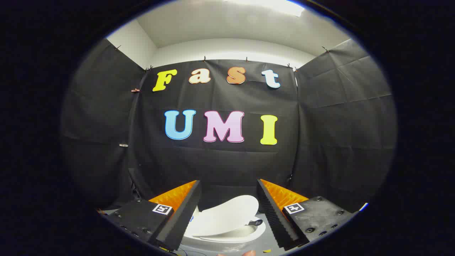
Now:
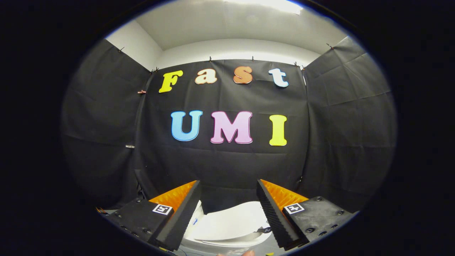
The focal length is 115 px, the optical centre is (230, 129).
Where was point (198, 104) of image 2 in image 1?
[191, 103]
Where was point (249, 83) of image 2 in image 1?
[242, 83]
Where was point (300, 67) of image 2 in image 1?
[293, 69]
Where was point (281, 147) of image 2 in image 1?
[272, 146]
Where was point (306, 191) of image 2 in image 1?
[297, 188]
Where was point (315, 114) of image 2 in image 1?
[305, 115]
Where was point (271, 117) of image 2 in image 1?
[262, 117]
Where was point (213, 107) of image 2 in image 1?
[206, 106]
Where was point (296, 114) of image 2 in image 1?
[287, 115]
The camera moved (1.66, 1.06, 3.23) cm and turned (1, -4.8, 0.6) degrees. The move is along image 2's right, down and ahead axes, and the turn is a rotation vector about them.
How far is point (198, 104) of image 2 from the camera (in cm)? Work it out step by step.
In image 1: (191, 103)
Lens distortion: too large to triangulate
Estimated depth: about 102.2 cm
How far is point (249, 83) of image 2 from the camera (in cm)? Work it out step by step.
In image 1: (242, 83)
Lens distortion: too large to triangulate
Estimated depth: about 103.3 cm
